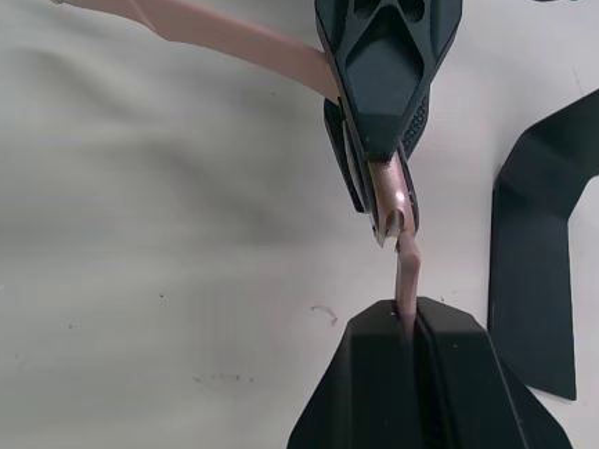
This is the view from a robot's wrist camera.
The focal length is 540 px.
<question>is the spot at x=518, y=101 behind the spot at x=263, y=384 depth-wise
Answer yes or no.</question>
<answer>Yes</answer>
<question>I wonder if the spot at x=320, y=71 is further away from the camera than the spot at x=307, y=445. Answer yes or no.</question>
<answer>Yes</answer>
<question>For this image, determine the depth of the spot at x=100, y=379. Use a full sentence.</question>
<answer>The camera sees the spot at x=100, y=379 at a depth of 14.9 cm.</answer>
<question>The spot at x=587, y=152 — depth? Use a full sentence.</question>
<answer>The scene depth at the spot at x=587, y=152 is 25.5 cm.</answer>
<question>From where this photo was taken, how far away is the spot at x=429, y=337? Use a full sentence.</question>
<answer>The spot at x=429, y=337 appears at a camera distance of 7.4 cm.</answer>
